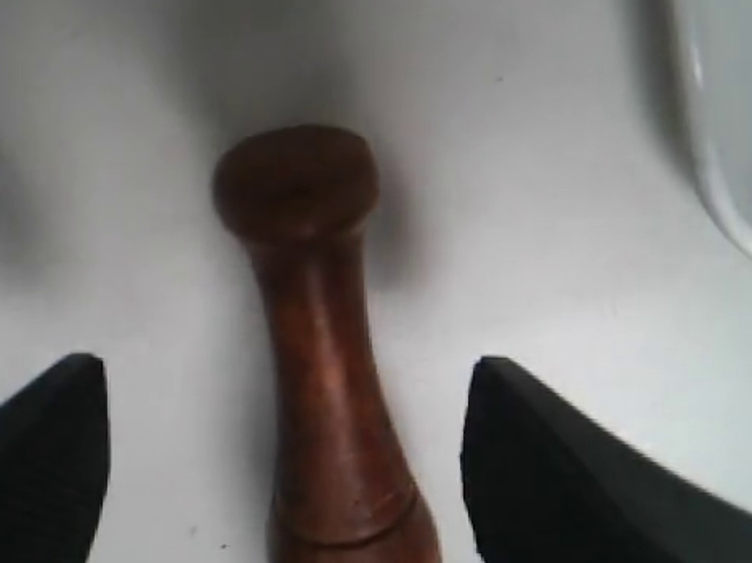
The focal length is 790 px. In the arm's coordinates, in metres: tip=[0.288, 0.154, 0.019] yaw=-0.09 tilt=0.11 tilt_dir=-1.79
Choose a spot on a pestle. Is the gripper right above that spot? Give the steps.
Pestle: at (326, 409)
Where the gripper would land: (285, 429)
Error right in the image ≈ 0.007 m
Error up in the image ≈ 0.005 m
Image right, in the arm's axes = (cos(yaw), sin(yaw)) = (cos(-0.09), sin(-0.09)) = (0.996, -0.090)
Image up, in the arm's axes = (-sin(yaw), cos(yaw)) = (0.090, 0.996)
Move = error right × image right + error up × image up = 0.007 × (0.996, -0.090) + 0.005 × (0.090, 0.996) = (0.007, 0.004) m
Goal = tip + move = (0.288, 0.154) + (0.007, 0.004) = (0.295, 0.158) m
Distance to move = √(0.007² + 0.004²) = 0.008 m
Lined up (within 0.02 m)? 0.008 < 0.02, so yes
